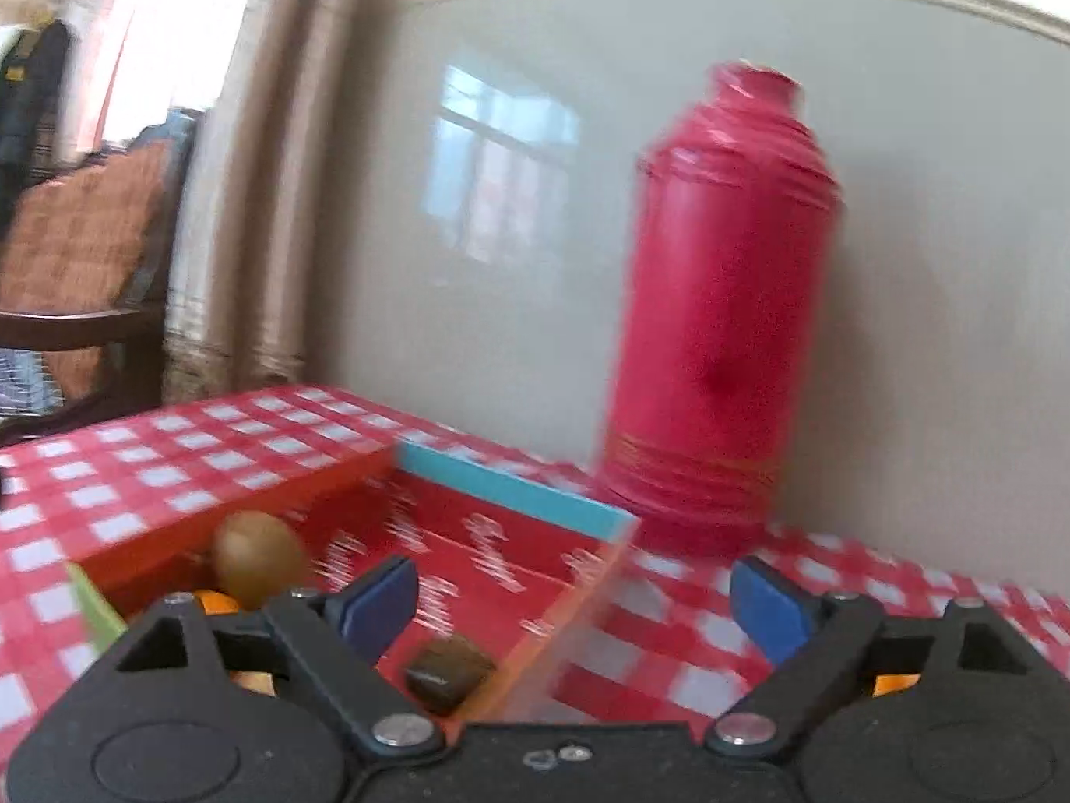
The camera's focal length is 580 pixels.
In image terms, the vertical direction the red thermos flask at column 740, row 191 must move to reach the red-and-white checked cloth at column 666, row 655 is down.
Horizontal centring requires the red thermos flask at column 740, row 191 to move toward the left.
